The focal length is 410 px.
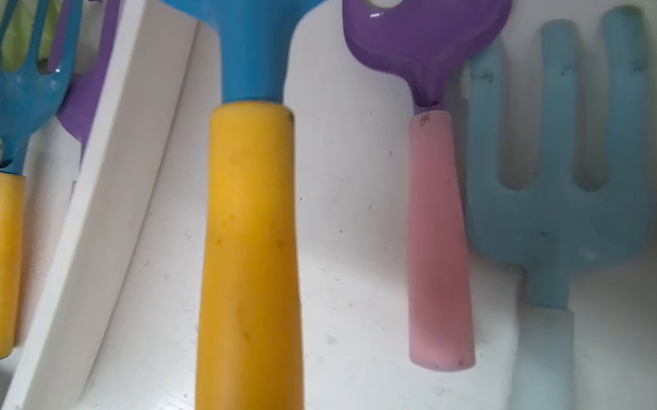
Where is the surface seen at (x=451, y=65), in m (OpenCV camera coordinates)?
(0.051, -0.057, 0.206)

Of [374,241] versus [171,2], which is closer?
[171,2]

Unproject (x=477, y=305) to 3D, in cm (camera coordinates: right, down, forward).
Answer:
(6.3, 4.3, 19.5)

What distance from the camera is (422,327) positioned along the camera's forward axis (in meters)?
0.18

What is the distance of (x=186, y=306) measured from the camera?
202mm

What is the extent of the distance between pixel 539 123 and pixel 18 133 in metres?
0.26

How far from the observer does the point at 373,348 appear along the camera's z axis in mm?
195

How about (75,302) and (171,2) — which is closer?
(171,2)

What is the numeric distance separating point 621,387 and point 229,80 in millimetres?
196

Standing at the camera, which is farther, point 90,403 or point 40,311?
point 90,403

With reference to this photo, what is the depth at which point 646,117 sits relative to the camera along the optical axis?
0.19 metres

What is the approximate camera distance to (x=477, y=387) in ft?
0.62

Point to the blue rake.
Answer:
(249, 268)

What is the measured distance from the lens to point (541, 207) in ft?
0.62

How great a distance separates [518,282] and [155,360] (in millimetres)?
179

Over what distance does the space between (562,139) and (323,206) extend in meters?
0.10

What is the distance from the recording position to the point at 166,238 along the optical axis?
0.21m

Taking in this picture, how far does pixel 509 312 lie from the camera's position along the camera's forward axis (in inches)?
7.64
